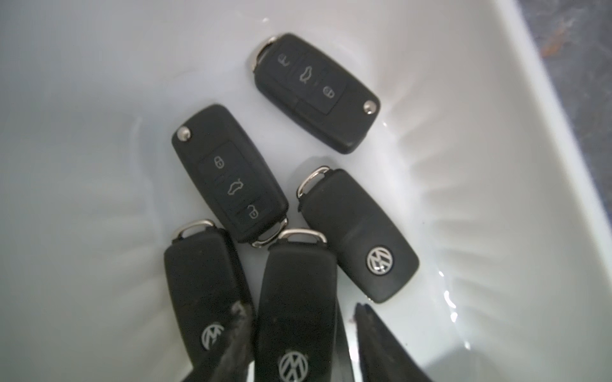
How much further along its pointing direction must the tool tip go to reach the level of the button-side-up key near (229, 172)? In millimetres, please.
About 32 mm.

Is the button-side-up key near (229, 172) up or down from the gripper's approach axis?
Up.

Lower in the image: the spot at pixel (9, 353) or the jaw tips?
The spot at pixel (9, 353).

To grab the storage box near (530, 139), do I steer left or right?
Right.

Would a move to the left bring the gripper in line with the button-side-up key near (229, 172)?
Yes.

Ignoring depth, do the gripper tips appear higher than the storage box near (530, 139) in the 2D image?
No.

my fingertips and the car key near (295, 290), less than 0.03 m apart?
Yes.

